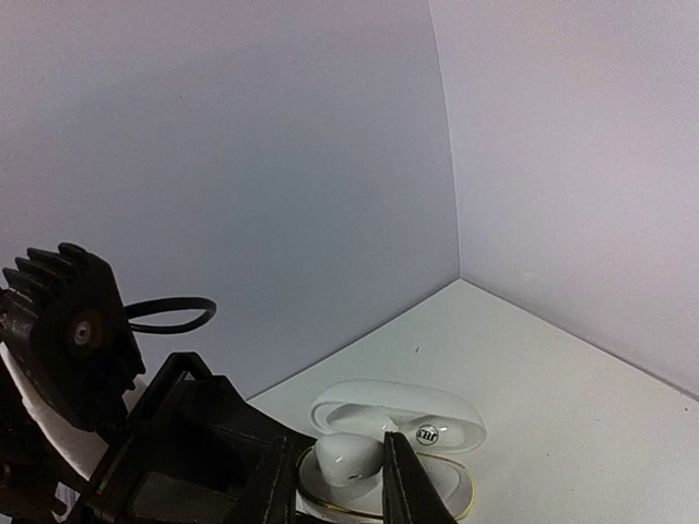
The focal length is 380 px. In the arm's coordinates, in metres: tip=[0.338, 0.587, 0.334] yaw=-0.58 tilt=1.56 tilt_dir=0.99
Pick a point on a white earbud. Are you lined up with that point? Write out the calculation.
White earbud: pixel (348, 459)
Going straight down, the gripper lands at: (339, 454)
Error right in the image ≈ 0.004 m
Error up in the image ≈ -0.006 m
Image right, in the arm's axes = (cos(yaw), sin(yaw)) = (cos(-0.58), sin(-0.58)) = (0.836, -0.548)
Image up, in the arm's axes = (-sin(yaw), cos(yaw)) = (0.548, 0.836)
Move = error right × image right + error up × image up = 0.004 × (0.836, -0.548) + (-0.006) × (0.548, 0.836) = (0.000, -0.007) m
New position = tip + move = (0.338, 0.587) + (0.000, -0.007) = (0.338, 0.580) m
Distance to move = √(0.000² + (-0.007)²) = 0.007 m
Lined up (within 0.02 m)? 0.007 < 0.02, so yes
